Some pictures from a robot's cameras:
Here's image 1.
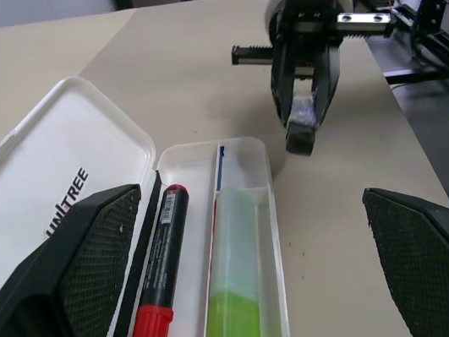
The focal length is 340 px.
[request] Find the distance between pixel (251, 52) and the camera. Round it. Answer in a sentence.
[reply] The range from the camera to pixel (251, 52) is 26cm.
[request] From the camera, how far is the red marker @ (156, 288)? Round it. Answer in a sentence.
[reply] Seen from the camera, the red marker @ (156, 288) lies at a depth of 18cm.
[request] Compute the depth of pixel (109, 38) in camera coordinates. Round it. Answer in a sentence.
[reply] Measured from the camera, pixel (109, 38) is 58cm away.
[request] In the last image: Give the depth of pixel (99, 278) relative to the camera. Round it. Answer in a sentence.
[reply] Pixel (99, 278) appears at a camera distance of 7cm.
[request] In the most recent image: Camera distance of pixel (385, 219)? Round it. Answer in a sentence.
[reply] Pixel (385, 219) has a depth from the camera of 9cm.
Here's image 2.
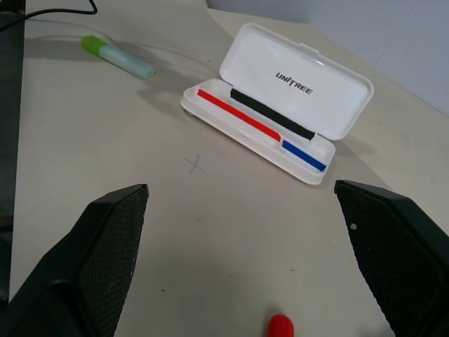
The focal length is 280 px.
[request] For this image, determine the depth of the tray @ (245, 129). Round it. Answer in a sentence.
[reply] The distance between the lens and the tray @ (245, 129) is 33cm.
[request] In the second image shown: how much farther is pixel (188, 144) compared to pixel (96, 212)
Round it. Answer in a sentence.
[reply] Subtracting the depth of pixel (96, 212) from that of pixel (188, 144) gives 24cm.
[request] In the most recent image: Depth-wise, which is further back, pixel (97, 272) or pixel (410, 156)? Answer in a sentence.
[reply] Of the pair pixel (97, 272) and pixel (410, 156), the one farther out is pixel (410, 156).
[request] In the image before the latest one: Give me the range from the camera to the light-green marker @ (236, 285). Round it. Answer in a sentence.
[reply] The distance between the lens and the light-green marker @ (236, 285) is 18cm.
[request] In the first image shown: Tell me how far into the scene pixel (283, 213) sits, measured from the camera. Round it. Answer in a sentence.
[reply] From where the picture was taken, pixel (283, 213) is about 23cm away.
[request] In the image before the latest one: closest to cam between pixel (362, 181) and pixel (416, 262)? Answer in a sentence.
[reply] Between pixel (362, 181) and pixel (416, 262), the one that comes first in depth is pixel (416, 262).
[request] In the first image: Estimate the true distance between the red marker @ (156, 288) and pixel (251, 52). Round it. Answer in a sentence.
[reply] distance from the red marker @ (156, 288) to pixel (251, 52) is roughly 19cm
